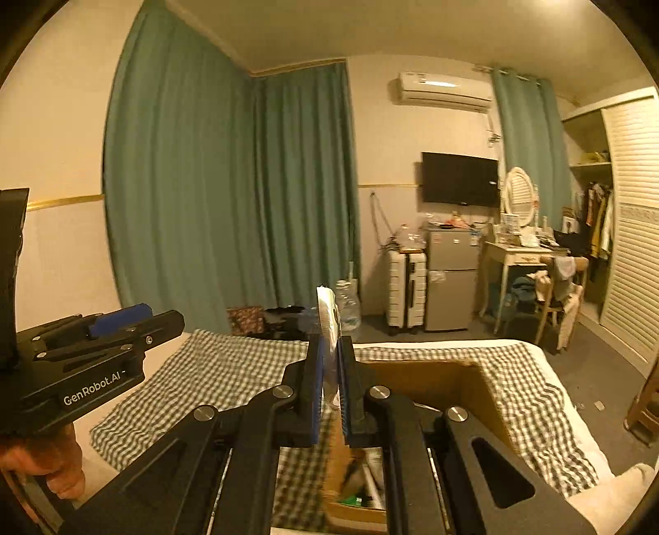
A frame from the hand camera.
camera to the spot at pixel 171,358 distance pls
Around 63.3cm.
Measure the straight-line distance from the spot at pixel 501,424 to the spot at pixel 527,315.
Around 181.3cm.
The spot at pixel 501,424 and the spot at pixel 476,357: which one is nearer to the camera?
The spot at pixel 501,424 is the nearer one.
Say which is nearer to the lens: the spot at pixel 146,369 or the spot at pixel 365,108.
Looks like the spot at pixel 146,369.
